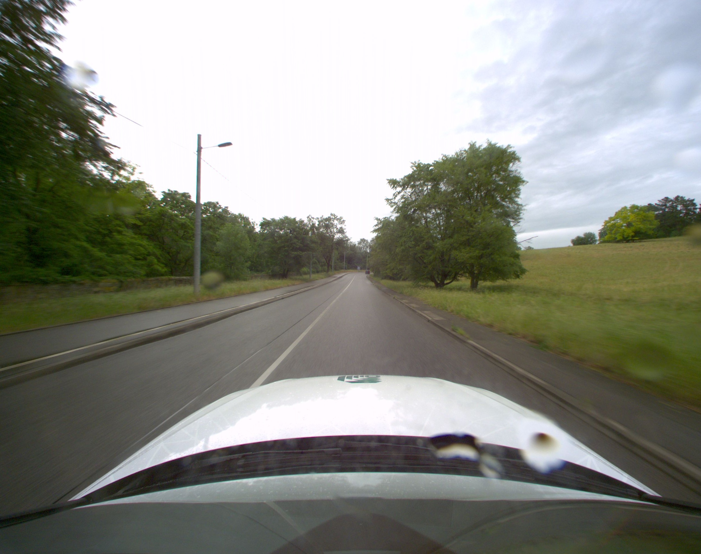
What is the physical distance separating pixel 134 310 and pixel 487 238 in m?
19.8

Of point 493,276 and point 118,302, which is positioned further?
point 493,276

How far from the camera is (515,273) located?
64.2 ft

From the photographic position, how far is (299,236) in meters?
41.4

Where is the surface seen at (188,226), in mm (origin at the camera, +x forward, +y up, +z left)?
(29148, 5430, 18529)

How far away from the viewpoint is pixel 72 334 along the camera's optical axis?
636cm

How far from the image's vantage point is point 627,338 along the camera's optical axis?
3.77 m

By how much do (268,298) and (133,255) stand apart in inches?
349

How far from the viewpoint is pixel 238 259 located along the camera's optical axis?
25736 mm

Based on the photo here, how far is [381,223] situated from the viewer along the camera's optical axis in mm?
26808

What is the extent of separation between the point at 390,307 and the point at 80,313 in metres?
11.3

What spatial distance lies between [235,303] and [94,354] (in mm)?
8626

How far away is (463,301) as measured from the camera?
425 inches

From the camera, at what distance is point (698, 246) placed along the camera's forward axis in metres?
69.3

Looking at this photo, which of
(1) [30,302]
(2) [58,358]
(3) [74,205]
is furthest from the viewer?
(3) [74,205]

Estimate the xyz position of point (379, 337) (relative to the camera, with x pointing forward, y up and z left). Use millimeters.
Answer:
(6553, -1543, -613)

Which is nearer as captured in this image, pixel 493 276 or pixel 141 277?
pixel 141 277

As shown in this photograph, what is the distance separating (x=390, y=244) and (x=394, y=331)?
2115 cm

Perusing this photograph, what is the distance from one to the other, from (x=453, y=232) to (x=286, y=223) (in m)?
25.6

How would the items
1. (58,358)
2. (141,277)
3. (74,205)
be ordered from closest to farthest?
(58,358)
(141,277)
(74,205)

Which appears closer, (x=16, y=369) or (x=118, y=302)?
(x=16, y=369)

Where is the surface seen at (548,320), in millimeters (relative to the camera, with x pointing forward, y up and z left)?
(5522, -943, -4066)

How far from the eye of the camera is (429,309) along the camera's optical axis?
1141 centimetres
